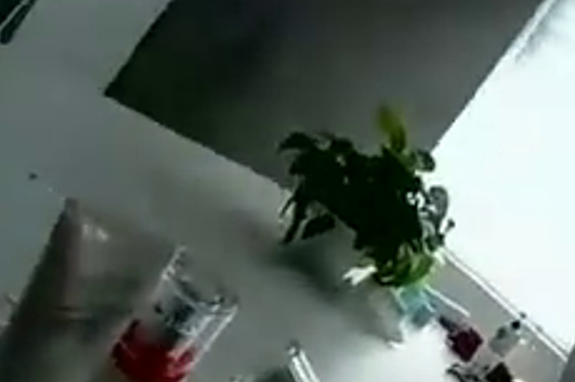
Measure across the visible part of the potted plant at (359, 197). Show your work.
True span ≈ 32.4 cm
Endpoints: (343, 139), (386, 288)
Span in the image = √((386 - 343)² + (288 - 139)²) = 155 px
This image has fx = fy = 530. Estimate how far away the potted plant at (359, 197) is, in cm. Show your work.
Distance from the camera = focal length × true span / span in the image = 530 × 32.4 / 155 = 110.8 cm
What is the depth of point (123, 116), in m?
1.143
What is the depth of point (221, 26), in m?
3.671
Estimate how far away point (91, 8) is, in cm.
272.9
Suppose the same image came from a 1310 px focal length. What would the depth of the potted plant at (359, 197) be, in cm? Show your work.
Distance from the camera = focal length × true span / span in the image = 1310 × 32.4 / 155 = 273.8 cm
